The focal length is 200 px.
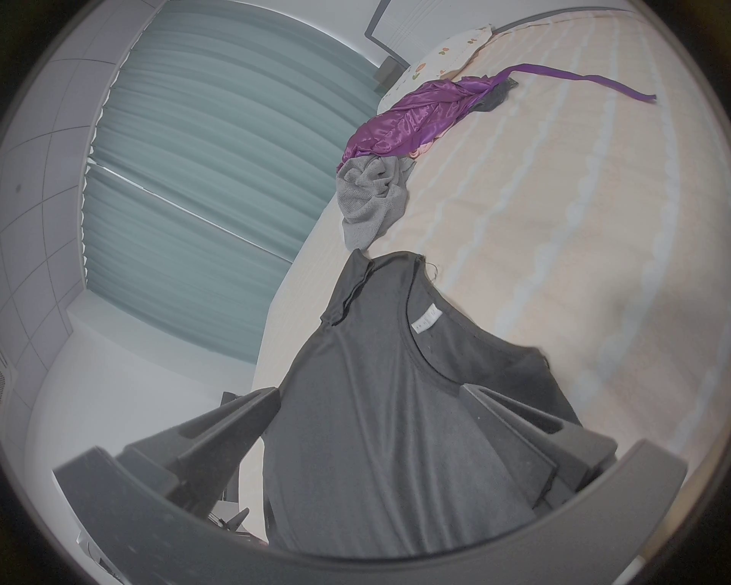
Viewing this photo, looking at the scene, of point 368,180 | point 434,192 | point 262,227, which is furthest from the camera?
point 262,227

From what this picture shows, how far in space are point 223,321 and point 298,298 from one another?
1.779 metres

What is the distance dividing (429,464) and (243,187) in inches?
69.01

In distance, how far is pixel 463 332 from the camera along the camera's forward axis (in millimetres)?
158

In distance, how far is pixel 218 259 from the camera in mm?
1507

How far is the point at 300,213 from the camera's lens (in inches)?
57.63

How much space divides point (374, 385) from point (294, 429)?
0.247 meters

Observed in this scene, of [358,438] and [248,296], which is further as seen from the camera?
[248,296]

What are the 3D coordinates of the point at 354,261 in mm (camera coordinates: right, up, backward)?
(-19, 55, -354)

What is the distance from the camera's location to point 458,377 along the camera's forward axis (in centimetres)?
14.5

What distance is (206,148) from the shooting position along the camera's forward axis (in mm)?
992

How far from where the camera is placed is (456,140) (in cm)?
27.9

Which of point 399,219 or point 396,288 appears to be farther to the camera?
point 399,219

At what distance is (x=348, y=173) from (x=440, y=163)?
0.567ft

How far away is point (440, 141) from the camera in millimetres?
326

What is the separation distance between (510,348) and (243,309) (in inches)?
87.34

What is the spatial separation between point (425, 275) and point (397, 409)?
5.85 inches

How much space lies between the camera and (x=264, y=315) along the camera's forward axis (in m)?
1.949

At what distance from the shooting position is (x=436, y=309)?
0.189 metres

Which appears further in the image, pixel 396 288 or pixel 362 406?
pixel 396 288

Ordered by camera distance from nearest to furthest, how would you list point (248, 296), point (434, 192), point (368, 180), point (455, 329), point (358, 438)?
1. point (455, 329)
2. point (358, 438)
3. point (434, 192)
4. point (368, 180)
5. point (248, 296)

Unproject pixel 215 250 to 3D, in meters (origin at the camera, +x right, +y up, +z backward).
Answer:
(-1.312, 0.368, -1.450)

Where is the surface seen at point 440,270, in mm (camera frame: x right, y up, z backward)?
(83, 24, -211)
